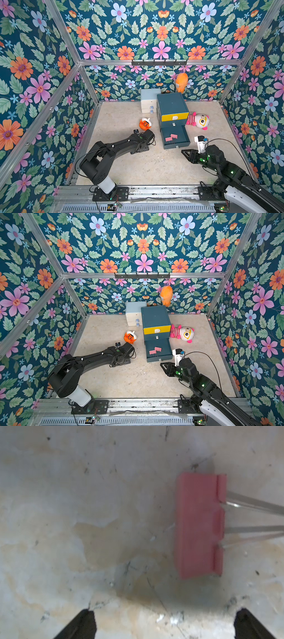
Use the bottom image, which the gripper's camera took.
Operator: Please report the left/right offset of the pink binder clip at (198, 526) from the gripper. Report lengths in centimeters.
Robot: 1.6 centimetres to the right.
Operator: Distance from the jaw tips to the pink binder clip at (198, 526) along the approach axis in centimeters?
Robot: 2.2 centimetres.
